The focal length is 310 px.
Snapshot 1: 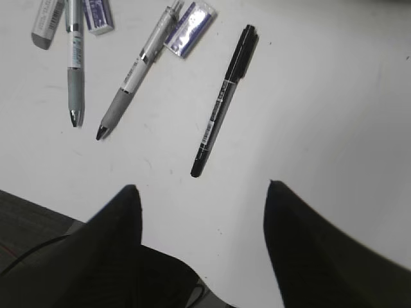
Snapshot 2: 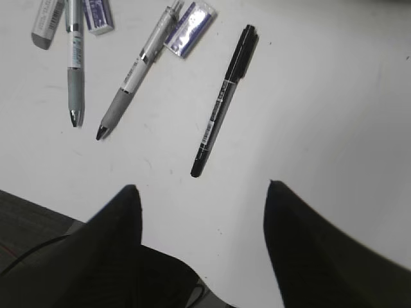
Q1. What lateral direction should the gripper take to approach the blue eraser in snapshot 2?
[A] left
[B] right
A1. A

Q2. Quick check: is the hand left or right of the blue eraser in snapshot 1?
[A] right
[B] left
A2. A

